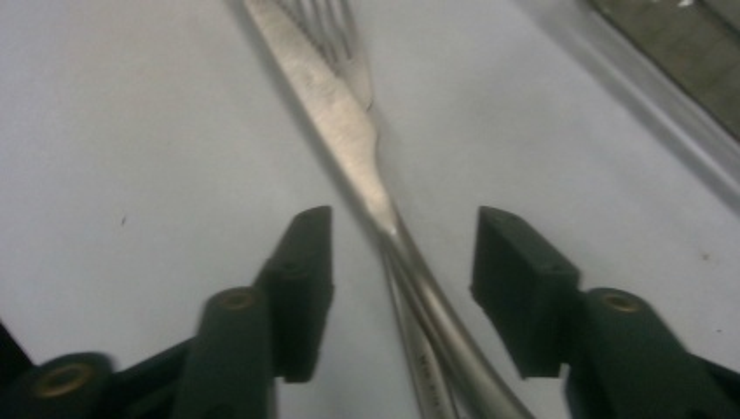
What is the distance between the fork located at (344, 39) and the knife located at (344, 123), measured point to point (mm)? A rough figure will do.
about 37mm
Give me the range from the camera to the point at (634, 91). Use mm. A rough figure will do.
about 159mm
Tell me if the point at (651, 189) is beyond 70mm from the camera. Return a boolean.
true
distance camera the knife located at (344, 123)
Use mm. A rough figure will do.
about 156mm
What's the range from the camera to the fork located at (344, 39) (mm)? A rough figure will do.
about 161mm
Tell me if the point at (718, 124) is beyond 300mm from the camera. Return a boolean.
false
